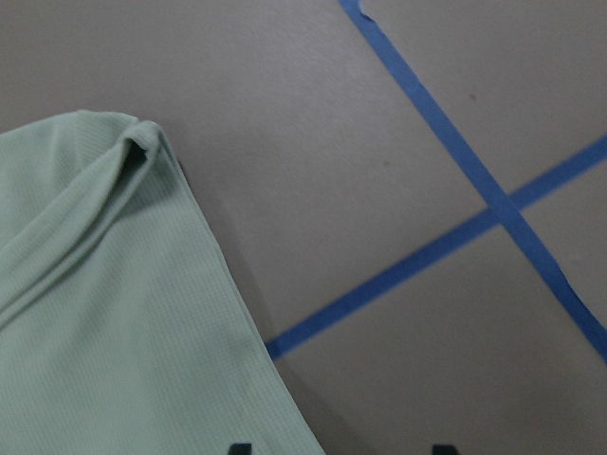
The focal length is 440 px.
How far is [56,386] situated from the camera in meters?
0.23

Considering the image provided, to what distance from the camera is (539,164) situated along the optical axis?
0.700 feet

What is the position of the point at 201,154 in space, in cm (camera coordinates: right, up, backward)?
(-6.0, 4.1, -25.4)

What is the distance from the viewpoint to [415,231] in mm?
220

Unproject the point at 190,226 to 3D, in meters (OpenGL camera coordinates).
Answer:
(-0.063, 0.000, -0.242)

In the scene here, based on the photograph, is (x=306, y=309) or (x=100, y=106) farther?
(x=100, y=106)

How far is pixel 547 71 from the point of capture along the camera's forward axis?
22.0 cm

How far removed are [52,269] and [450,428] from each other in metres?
0.23

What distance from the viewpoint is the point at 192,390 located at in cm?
22.1

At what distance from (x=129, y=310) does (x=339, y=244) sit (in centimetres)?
11.7

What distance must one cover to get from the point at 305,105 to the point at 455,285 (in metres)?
0.12

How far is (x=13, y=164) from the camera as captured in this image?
0.888 feet

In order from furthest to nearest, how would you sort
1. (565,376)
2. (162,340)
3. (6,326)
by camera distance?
(6,326), (162,340), (565,376)

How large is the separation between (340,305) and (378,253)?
0.107 ft

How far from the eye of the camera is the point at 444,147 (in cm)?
22.5

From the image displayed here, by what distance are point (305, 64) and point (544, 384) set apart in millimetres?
202

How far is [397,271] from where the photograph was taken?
0.718 ft

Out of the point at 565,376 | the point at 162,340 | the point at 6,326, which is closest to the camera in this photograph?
the point at 565,376

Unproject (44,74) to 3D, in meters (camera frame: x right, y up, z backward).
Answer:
(-0.171, 0.100, -0.288)

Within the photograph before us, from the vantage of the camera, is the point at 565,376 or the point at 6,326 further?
the point at 6,326

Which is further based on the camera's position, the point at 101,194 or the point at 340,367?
the point at 101,194

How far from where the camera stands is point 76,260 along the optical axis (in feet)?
0.80

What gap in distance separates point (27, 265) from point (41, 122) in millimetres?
86
